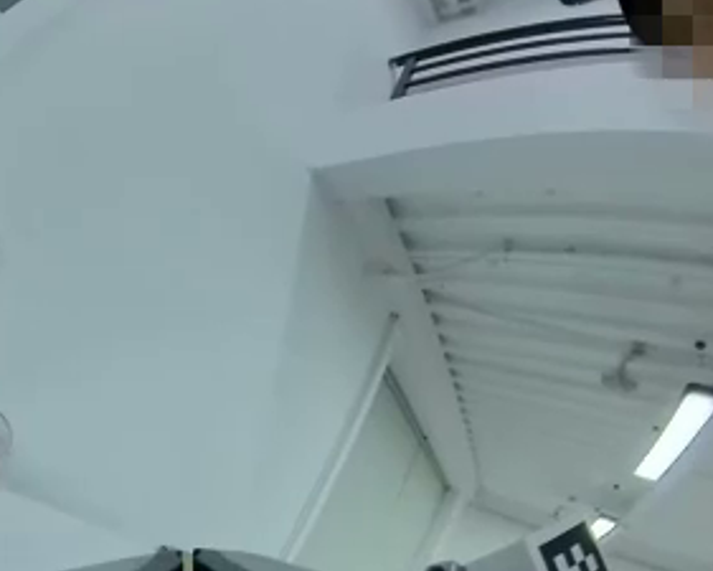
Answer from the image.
lens-to-spot at column 521, row 480 distance: 4.95 metres
the spot at column 513, row 361 behind the spot at column 293, row 544 (depth): 1.26 metres
the spot at column 371, row 546 vs the spot at column 440, row 300 nearer: The spot at column 440, row 300
the spot at column 293, row 544 → the spot at column 44, row 437 length: 1.60 metres
the spot at column 521, row 480–the spot at column 513, row 361 distance: 2.86 metres
estimated depth of the spot at column 204, row 270: 1.29 metres
